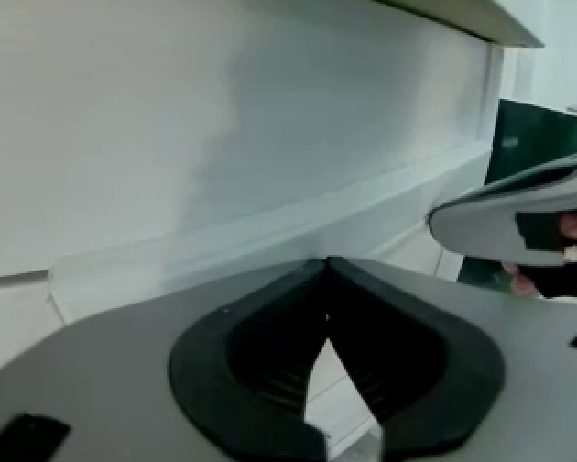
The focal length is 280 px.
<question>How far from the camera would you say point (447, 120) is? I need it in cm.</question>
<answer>16.5 centimeters</answer>
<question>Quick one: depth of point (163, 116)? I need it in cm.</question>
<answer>9.2 centimeters</answer>
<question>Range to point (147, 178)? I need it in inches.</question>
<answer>3.9 inches</answer>
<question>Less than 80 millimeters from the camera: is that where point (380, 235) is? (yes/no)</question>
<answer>no</answer>
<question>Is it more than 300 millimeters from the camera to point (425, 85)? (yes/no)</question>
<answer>no</answer>
